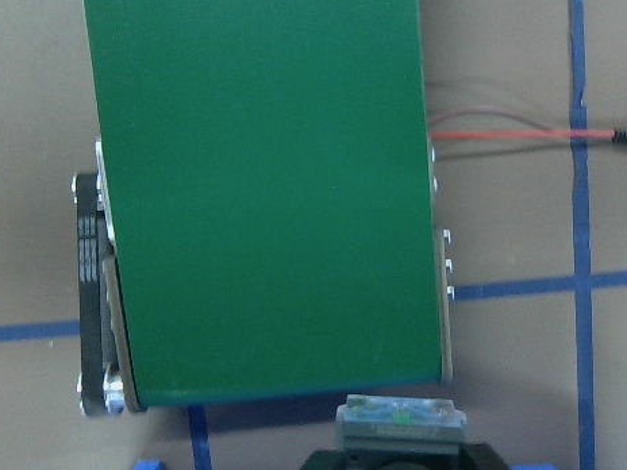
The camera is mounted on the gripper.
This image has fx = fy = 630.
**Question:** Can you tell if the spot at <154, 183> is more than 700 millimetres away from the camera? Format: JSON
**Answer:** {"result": false}

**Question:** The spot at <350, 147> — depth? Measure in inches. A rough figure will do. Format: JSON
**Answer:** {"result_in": 11}

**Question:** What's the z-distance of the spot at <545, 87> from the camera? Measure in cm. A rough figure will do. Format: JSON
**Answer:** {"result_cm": 35}

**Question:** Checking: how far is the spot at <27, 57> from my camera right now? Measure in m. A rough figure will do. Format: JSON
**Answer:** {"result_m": 0.36}

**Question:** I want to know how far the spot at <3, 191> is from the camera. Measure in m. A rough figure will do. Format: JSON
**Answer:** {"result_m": 0.37}

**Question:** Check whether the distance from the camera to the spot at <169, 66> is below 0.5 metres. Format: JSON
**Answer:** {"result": true}

